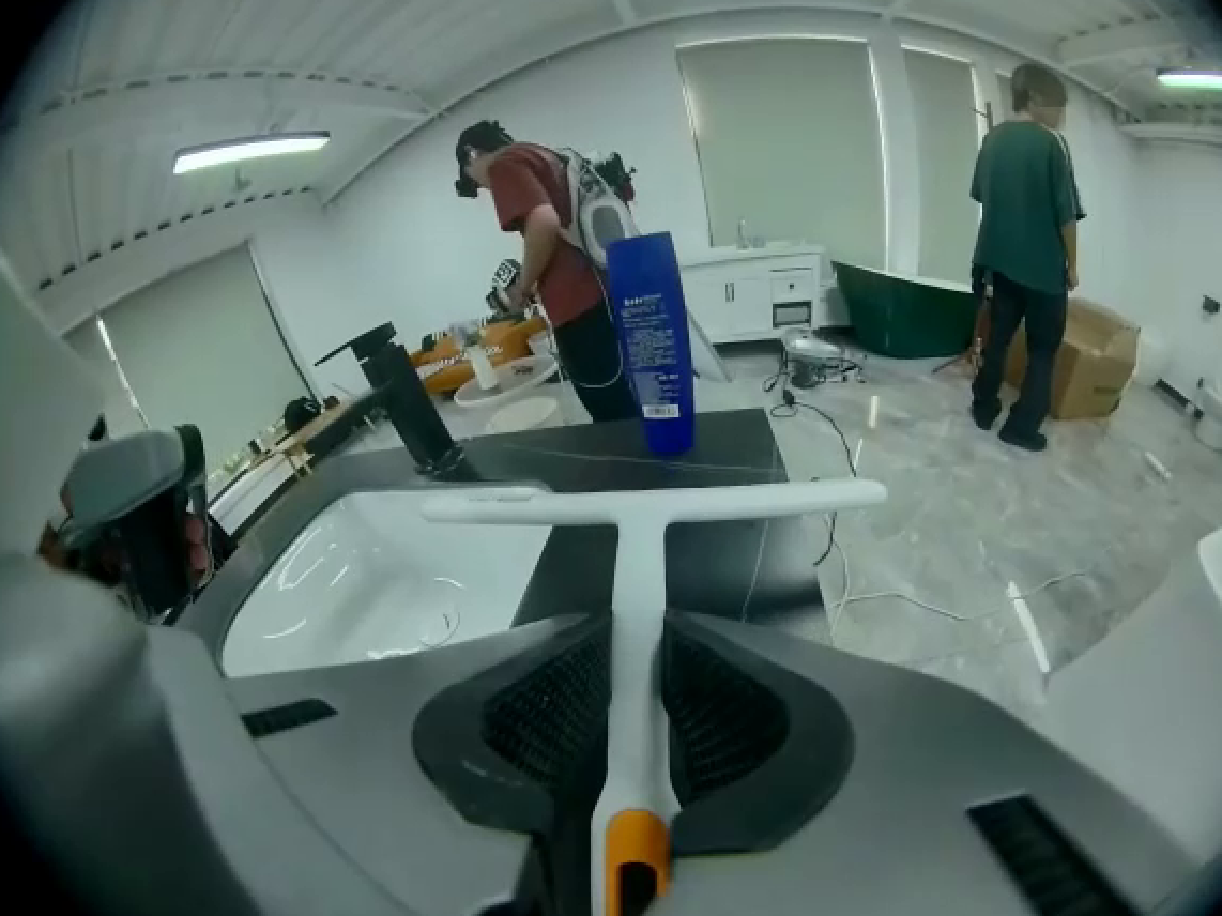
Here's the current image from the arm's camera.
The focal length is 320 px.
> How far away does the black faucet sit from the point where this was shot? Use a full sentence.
The distance from the camera to the black faucet is 12.9 inches.
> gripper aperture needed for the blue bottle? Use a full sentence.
A gripper closing on the blue bottle needs an opening of about 2.1 inches.
